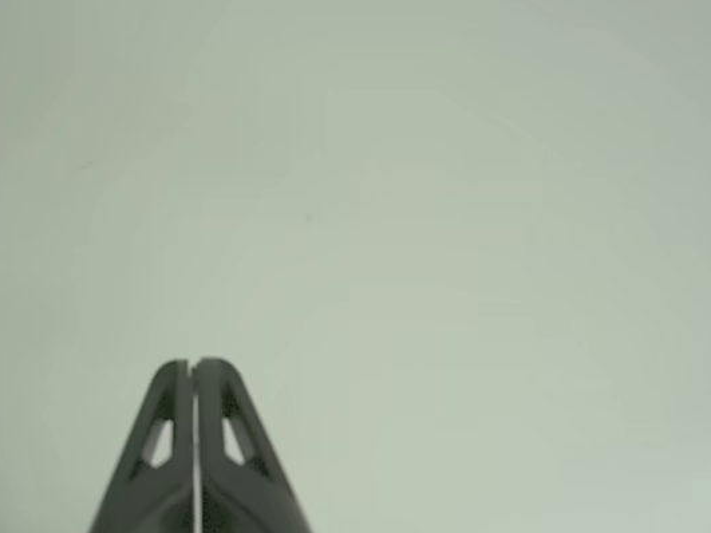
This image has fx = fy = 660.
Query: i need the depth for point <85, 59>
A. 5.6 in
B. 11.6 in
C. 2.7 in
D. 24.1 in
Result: D.
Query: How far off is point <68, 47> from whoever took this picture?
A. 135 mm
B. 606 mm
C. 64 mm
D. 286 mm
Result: B.
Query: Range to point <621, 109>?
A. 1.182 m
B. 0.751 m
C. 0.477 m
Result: B.
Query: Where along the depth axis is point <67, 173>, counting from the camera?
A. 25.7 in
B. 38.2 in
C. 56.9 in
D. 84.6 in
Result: A.
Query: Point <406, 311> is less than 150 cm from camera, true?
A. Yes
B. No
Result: A.
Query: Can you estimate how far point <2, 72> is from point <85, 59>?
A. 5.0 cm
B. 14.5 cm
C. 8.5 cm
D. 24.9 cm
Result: C.
